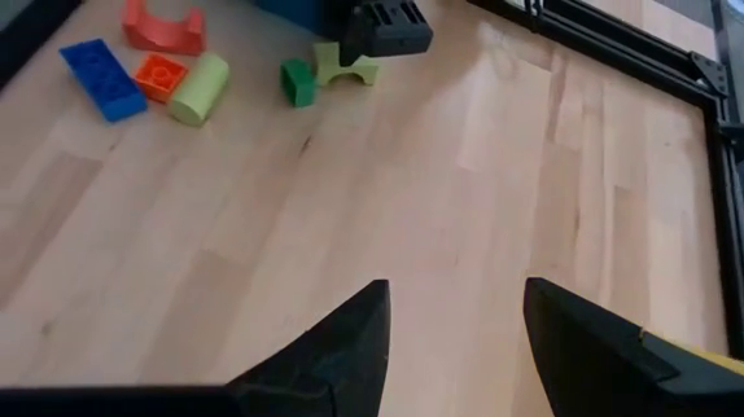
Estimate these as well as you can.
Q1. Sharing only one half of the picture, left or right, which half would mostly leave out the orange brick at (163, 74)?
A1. Right

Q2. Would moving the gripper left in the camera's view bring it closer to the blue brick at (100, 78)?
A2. Yes

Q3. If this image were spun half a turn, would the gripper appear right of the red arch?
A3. No

